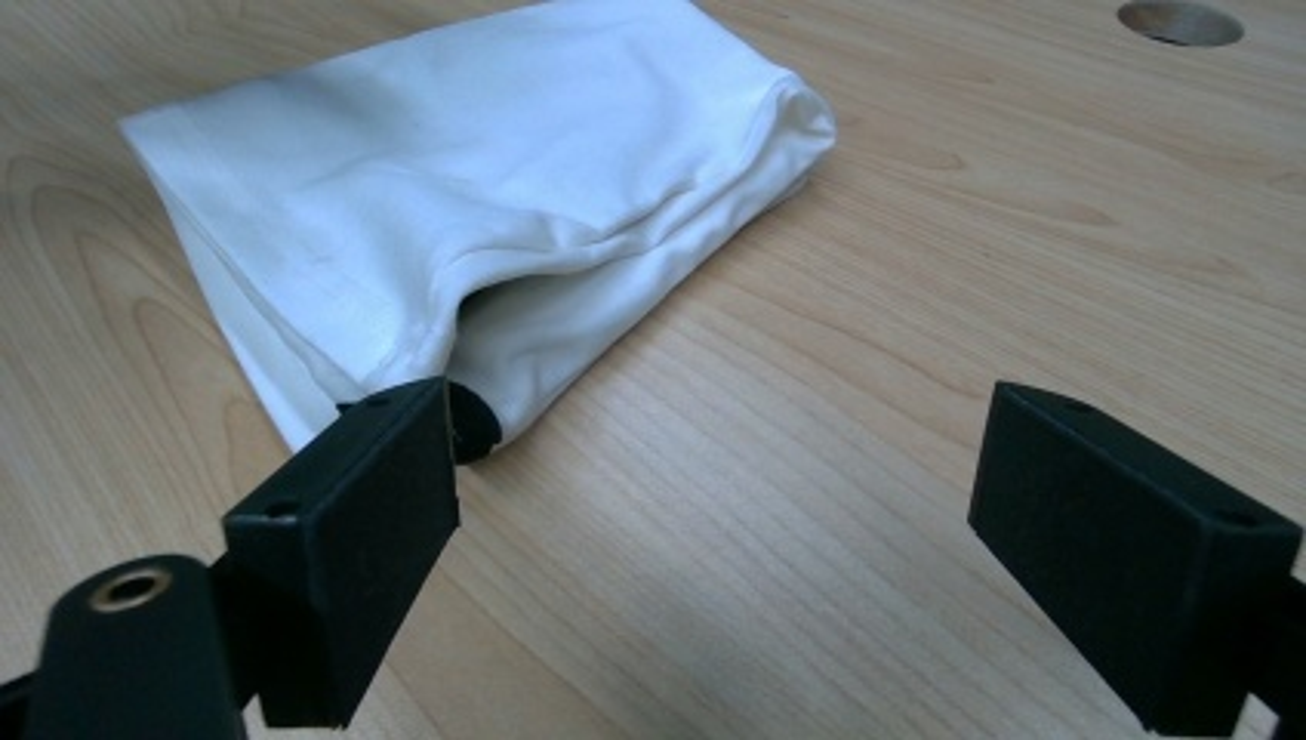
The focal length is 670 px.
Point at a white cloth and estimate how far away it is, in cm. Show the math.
Location: (525, 158)
Edge pixels: (215, 305), (832, 132)
Apparent size = sqrt((832 - 215)**2 + (305 - 132)**2) = 641 px
Real size ~ 19.5 cm
Depth = focal length * real size / apparent size = 670 * 19.5 / 641 = 20.4 cm
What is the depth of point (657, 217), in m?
0.19
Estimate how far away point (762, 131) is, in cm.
20.1
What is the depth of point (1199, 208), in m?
0.22
